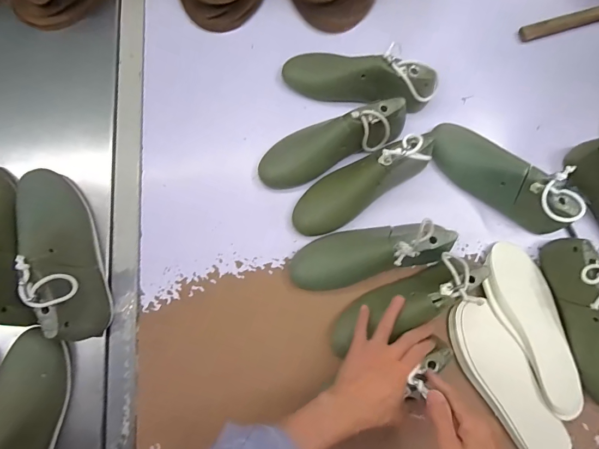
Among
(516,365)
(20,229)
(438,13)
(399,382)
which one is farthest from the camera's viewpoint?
(438,13)

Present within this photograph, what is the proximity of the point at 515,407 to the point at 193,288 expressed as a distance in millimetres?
495

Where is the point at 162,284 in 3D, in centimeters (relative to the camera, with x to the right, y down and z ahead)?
(-20.6, 9.1, 55.0)

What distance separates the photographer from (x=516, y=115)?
1.870 feet

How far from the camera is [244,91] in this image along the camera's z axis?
23.73 inches

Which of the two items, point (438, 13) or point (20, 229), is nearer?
point (20, 229)

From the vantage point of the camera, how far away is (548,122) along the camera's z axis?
55.9 centimetres

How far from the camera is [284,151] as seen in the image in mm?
548

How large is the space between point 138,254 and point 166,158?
0.159 m

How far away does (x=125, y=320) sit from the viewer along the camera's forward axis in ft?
1.791

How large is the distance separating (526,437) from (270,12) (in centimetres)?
77.3

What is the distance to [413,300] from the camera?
1.516ft

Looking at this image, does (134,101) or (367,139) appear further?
(134,101)

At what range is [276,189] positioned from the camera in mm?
569

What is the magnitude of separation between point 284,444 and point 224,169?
0.398 metres

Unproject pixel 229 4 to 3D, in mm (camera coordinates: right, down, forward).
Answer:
(-117, -373, 606)

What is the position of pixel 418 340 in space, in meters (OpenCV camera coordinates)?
(0.158, 0.153, 0.453)

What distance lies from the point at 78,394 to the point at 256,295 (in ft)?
0.973

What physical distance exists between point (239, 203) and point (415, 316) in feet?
1.038

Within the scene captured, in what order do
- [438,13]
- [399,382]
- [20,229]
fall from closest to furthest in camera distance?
[399,382] → [20,229] → [438,13]

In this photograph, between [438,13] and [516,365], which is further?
[438,13]

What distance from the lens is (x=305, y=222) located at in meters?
0.533

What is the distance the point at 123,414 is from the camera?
52.1cm
